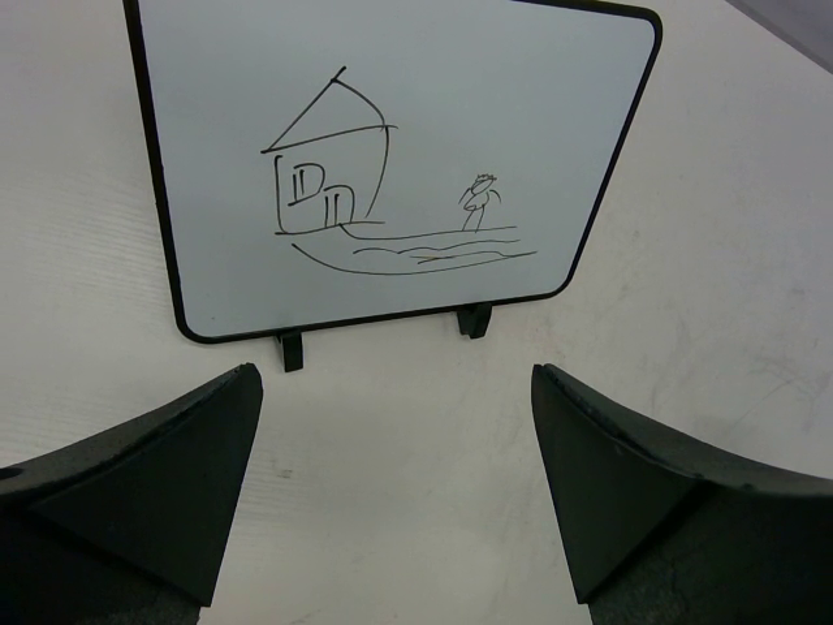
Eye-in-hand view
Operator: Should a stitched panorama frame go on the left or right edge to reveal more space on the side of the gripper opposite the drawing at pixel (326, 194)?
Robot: Right.
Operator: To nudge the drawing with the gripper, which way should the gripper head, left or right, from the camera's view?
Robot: Left.
